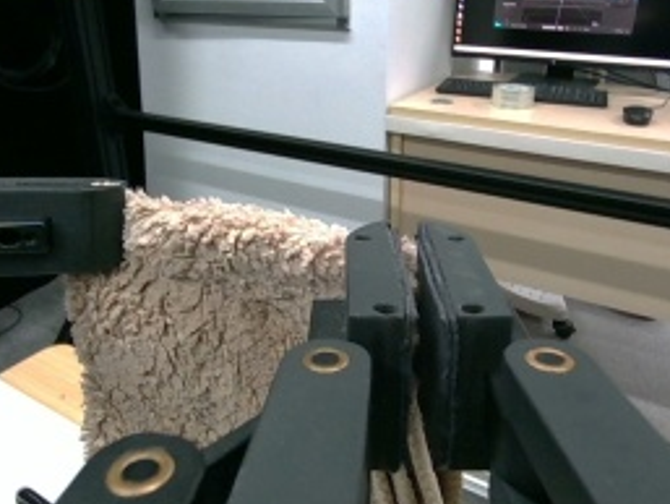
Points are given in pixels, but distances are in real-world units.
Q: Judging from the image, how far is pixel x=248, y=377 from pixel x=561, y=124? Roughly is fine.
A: Around 122 centimeters.
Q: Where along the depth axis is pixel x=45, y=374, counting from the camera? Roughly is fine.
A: Around 69 centimeters.
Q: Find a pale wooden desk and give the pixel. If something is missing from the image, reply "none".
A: x=640, y=134
